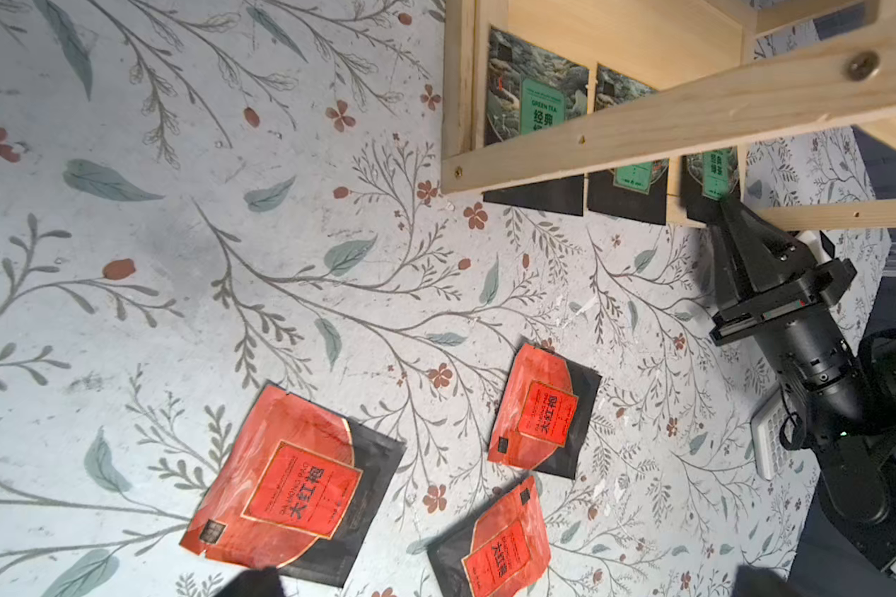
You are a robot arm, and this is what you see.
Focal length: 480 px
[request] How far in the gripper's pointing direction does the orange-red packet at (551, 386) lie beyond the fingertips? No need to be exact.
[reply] 0.23 m
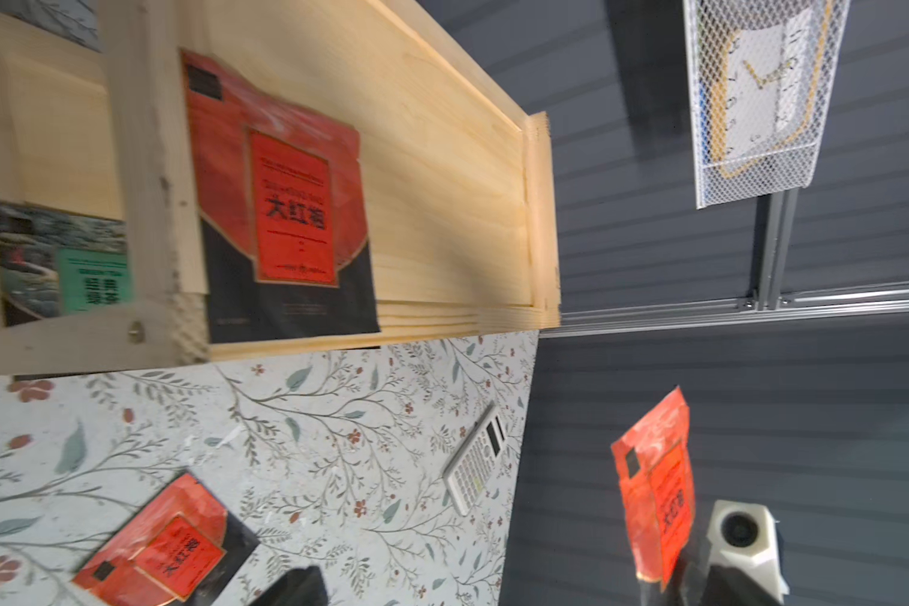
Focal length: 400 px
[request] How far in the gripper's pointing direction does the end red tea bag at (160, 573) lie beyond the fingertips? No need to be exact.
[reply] 0.13 m
